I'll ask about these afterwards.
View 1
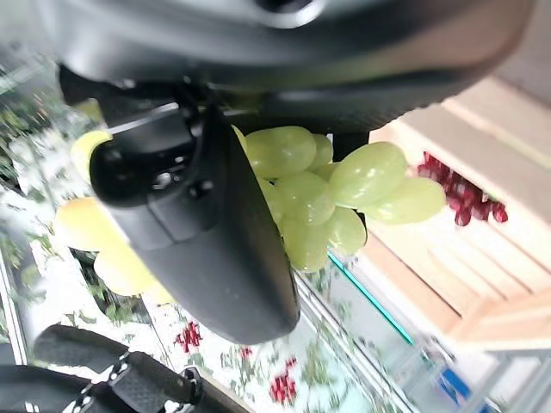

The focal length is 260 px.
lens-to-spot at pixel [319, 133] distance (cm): 10.0
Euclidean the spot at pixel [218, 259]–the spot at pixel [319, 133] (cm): 6.4
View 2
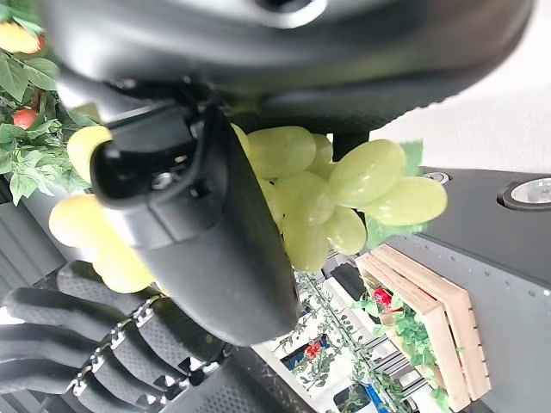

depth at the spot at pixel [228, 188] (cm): 6.1
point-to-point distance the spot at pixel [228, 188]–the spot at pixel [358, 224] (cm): 7.1
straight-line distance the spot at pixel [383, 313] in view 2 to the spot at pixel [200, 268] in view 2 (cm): 101.3
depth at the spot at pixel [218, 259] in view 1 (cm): 6.3
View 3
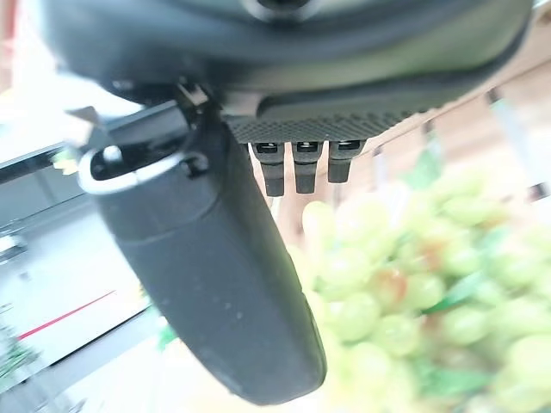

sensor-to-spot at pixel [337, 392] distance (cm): 14.1
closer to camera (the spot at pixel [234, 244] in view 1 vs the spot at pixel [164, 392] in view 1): spot at pixel [234, 244] in view 1
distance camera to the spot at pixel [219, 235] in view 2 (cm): 6.4
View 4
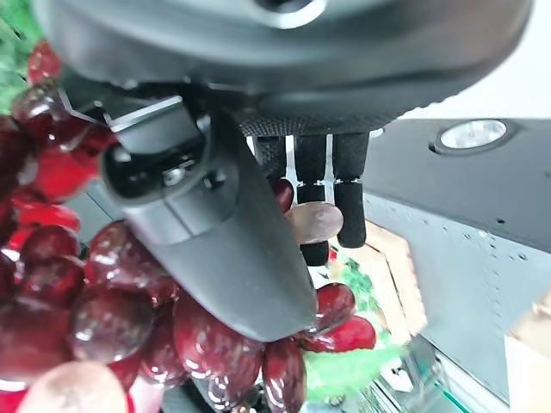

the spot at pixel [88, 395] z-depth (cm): 7.5
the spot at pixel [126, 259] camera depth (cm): 7.7
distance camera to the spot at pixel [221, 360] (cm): 8.2
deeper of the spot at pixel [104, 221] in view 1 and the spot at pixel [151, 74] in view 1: spot at pixel [104, 221] in view 1
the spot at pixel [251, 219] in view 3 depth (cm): 6.1
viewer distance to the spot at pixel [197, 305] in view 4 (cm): 8.3
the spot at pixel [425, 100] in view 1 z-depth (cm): 6.4
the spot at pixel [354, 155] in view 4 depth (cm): 13.8
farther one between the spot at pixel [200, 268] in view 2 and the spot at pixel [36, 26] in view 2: spot at pixel [36, 26] in view 2
